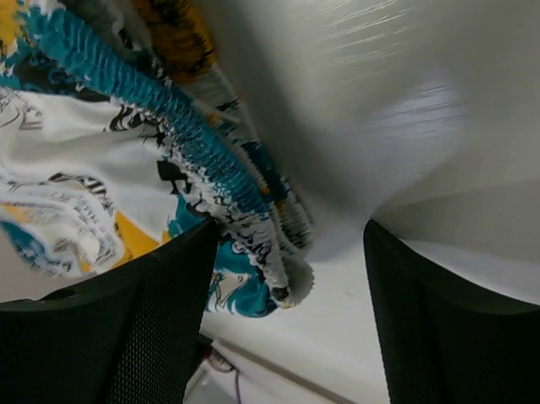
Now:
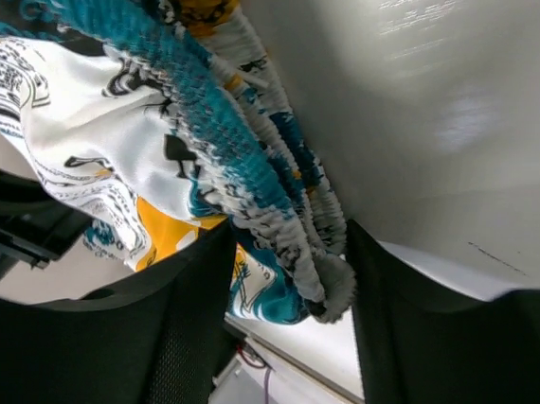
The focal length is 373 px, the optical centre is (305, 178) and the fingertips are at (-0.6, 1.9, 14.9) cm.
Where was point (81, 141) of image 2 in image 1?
[71, 161]
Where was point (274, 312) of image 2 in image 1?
[246, 306]
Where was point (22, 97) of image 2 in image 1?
[5, 117]
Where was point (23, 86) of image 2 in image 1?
[8, 108]
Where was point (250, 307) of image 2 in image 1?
[224, 304]
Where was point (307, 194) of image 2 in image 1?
[276, 206]
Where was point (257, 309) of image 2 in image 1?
[230, 305]
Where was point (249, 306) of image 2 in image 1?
[223, 302]
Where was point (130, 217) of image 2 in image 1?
[96, 227]
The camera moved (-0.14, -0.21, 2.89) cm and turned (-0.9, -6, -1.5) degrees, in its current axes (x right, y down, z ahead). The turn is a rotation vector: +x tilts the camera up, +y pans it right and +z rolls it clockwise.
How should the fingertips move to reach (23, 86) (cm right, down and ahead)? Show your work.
In image 1: (8, 108)
Lens distortion: small
Without the rotation = (8, 108) rotated by (0.9, 6, 1.5) degrees = (68, 100)
Disparity in x = 68 - 23 = 45 px
Pixels from centre = 68 - 305 = -237 px
Depth = (focal length × move right - pixels from centre × move ahead) / disparity = (373 × (-0.14) - (-237) × 2.89) / 45 = (-52.22 - (-684.93)) / 45 = 632.71 / 45 = 14.1 cm
Right of the camera ≈ -10.8 cm
Down from the camera ≈ -3.6 cm
Offset = (right, down, depth) - fingertips = (-10.8, -3.6, 14.1) - (-0.6, 1.9, 14.9) = (-10.2, -5.5, -0.8) cm
Between the fingers? no
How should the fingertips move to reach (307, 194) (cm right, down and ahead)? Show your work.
In image 1: (276, 206)
Lens distortion: small
Without the rotation = (276, 206) rotated by (0.9, 6, 1.5) degrees = (314, 200)
Disparity in x = 314 - 307 = 7 px, too small to triangulate
Depth by eye ≈ 12.8 cm
Right of the camera = (x - centre x) × depth / focal length = (307 - 305) × 12.8 / 373 = 0.1 cm
Down from the camera = (y - centre y) × depth / focal length = (194 - 178) × 12.8 / 373 = 0.5 cm
Offset = (right, down, depth) - fingertips = (0.1, 0.5, 12.8) - (-0.6, 1.9, 14.9) = (0.7, -1.4, -2.1) cm
Between the fingers? no
